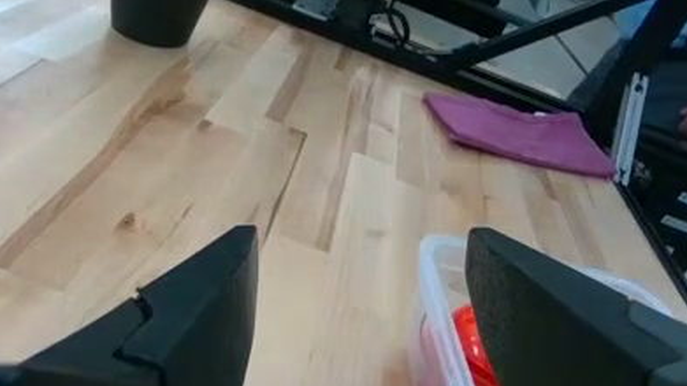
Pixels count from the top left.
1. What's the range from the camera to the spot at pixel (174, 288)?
Looks like 7.8 centimeters.
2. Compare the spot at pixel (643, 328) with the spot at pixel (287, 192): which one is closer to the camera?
Looks like the spot at pixel (643, 328).
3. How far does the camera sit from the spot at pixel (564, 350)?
7.5 centimeters from the camera.
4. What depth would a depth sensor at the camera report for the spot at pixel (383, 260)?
I'd say 41.3 centimeters.
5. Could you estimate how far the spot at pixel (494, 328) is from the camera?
The spot at pixel (494, 328) sits about 9.5 centimeters away.
